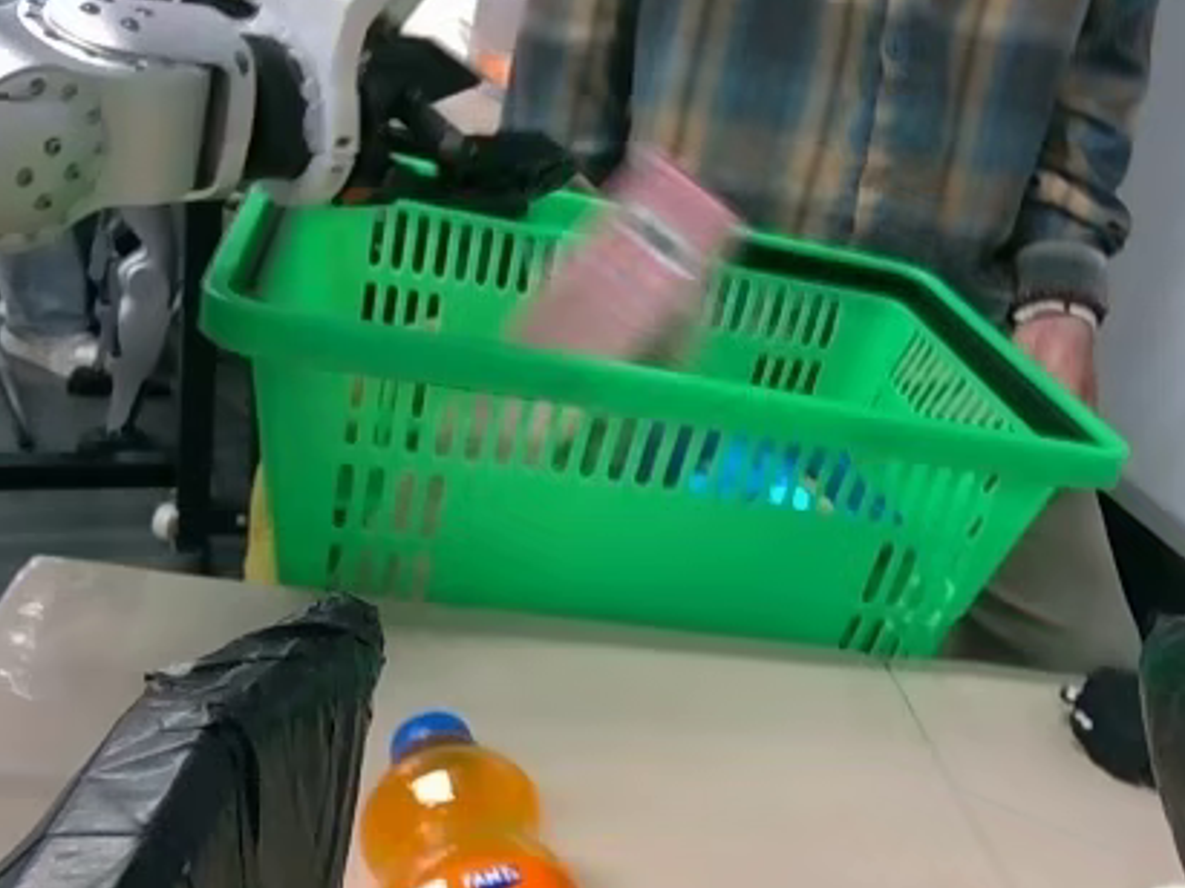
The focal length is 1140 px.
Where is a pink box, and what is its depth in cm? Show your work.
Pixel: (632, 255)
Edges: (578, 236), (698, 316)
Span in pixels = √((698 - 578)² + (316 - 236)²) = 144 px
Actual span ≈ 6.4 cm
Depth = focal length · actual span / span in pixels = 1140 · 6.4 / 144 = 50.7 cm
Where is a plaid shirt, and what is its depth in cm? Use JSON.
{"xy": [886, 38], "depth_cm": 80.6}
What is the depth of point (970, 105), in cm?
83.3
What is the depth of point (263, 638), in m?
0.089
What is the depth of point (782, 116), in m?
0.822
